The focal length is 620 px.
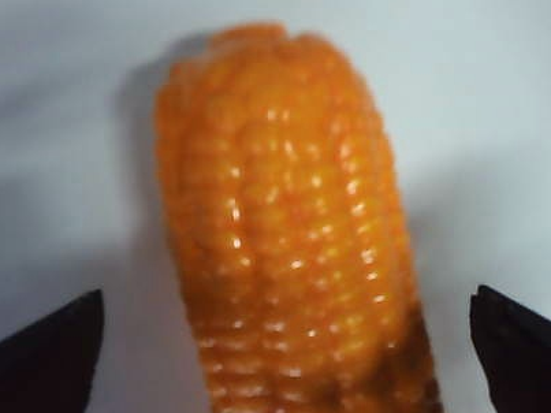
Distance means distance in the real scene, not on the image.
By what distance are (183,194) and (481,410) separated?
0.066 meters

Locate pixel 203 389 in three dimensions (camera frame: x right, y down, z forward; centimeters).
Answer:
(-1.8, 4.6, 15.8)

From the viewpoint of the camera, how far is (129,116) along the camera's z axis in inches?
6.53

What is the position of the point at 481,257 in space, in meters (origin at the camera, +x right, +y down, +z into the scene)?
(0.058, 0.014, 0.174)

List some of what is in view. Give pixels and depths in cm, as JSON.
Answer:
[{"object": "orange corn", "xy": [291, 308], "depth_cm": 11.8}]

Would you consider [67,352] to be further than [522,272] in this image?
No

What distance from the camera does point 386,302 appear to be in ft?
0.404

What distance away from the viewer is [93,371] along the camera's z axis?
95 mm

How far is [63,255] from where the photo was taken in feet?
0.520

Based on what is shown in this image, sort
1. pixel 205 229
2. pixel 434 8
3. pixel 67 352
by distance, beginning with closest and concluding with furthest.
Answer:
1. pixel 67 352
2. pixel 205 229
3. pixel 434 8

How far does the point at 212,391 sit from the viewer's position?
0.127 meters

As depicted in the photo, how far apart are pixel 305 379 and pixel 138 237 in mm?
65

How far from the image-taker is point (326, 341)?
118 mm

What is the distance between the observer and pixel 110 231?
0.161 m

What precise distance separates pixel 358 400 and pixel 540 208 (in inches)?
3.69

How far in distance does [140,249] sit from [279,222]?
57 mm

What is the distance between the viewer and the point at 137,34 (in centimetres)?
16.9

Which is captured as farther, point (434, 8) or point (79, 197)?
point (434, 8)
